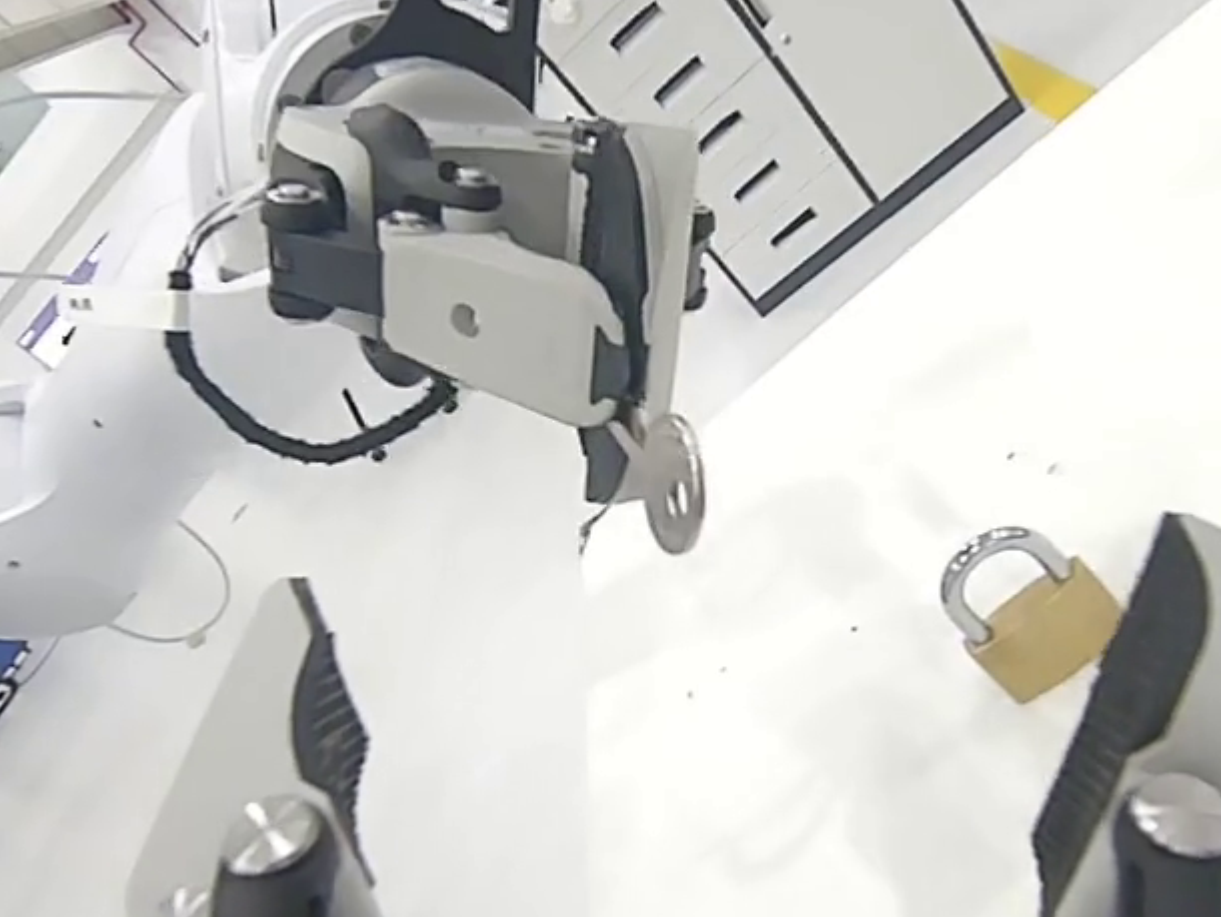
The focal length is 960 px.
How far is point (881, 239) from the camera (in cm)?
225.2
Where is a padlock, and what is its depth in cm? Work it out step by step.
Pixel: (1059, 621)
Edge pixels: (974, 658), (1072, 561)
Span in pixels = sqrt((1072 - 974)^2 + (658 - 561)^2) = 138 px
Actual span ≈ 4.2 cm
Distance = focal length * actual span / span in pixels = 960 * 4.2 / 138 = 29.2 cm
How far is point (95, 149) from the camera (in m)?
5.545
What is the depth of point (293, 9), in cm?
28.3
